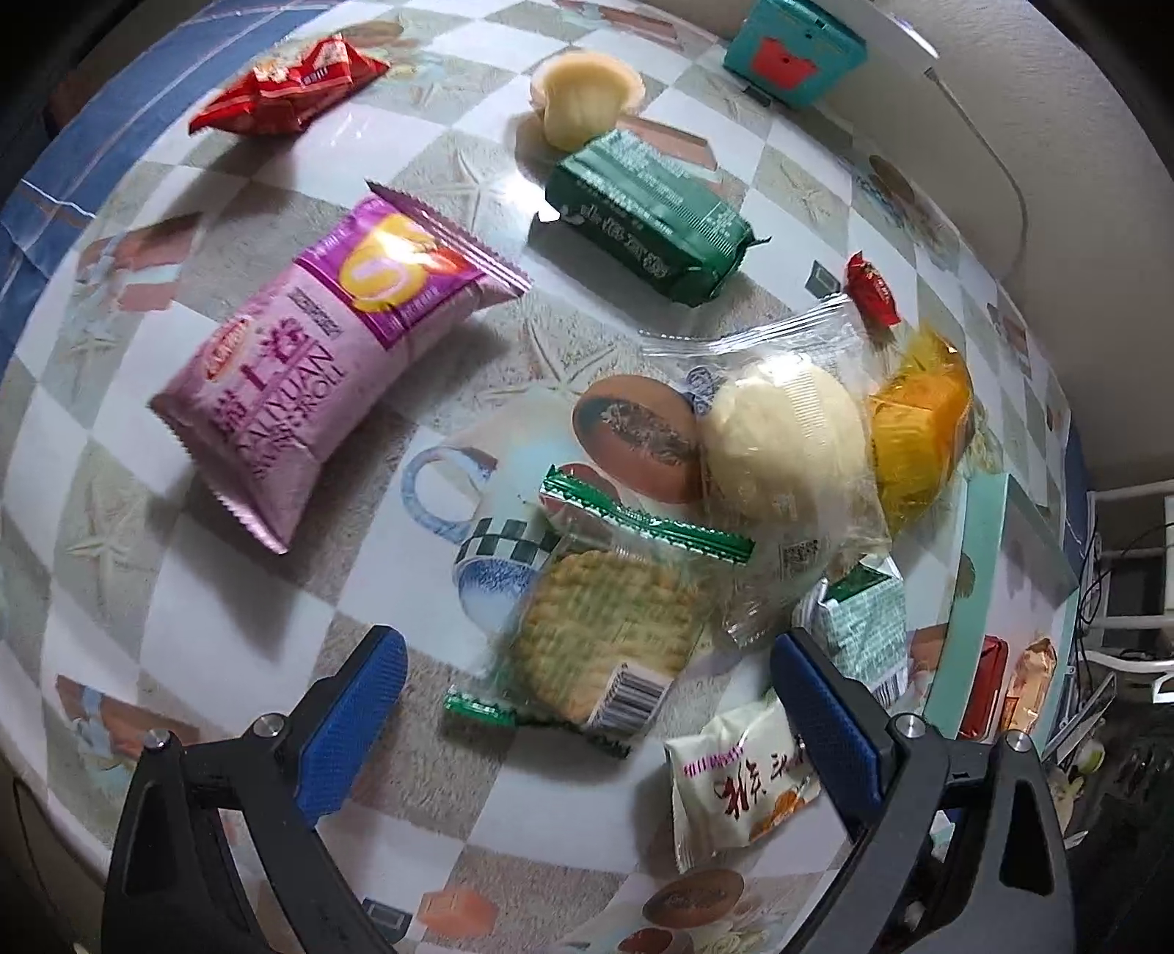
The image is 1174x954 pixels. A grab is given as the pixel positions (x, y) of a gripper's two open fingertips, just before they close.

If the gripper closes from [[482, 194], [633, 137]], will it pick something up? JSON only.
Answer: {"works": false, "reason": "slips"}

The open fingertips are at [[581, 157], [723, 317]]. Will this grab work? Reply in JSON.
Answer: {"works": false, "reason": "blocked"}

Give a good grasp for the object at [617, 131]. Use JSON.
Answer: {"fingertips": [[547, 173], [740, 285]]}

